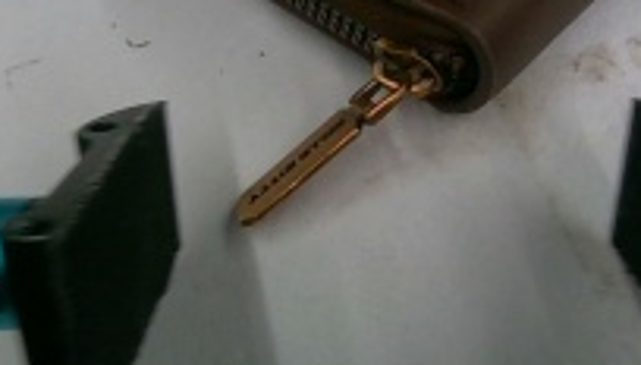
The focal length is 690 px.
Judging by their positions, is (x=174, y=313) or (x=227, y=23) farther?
(x=227, y=23)

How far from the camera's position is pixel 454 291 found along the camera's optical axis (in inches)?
3.97

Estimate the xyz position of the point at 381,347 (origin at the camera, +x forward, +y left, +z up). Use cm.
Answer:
(9.8, -0.9, -2.4)

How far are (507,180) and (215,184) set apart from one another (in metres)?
0.047

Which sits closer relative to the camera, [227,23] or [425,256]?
[425,256]

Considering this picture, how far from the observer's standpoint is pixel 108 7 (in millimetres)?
130

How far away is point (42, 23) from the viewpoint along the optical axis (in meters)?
0.129

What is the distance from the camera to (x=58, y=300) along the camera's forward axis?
65 mm

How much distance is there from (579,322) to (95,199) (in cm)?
6.9

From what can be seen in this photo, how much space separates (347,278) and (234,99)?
3.8 cm

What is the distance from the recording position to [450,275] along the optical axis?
0.102 meters

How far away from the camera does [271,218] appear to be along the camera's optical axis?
0.108 metres

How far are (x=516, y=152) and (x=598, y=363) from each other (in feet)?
0.115

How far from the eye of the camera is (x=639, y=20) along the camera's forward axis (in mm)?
121

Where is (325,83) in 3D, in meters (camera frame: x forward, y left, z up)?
(0.119, -0.001, 0.017)

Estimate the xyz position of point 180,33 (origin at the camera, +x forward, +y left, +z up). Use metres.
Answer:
(0.126, 0.025, 0.027)

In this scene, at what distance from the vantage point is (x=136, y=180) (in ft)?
0.285

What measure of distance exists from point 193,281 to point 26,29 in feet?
0.200

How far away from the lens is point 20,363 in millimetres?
93

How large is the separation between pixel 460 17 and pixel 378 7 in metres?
0.014

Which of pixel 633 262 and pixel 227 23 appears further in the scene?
pixel 227 23
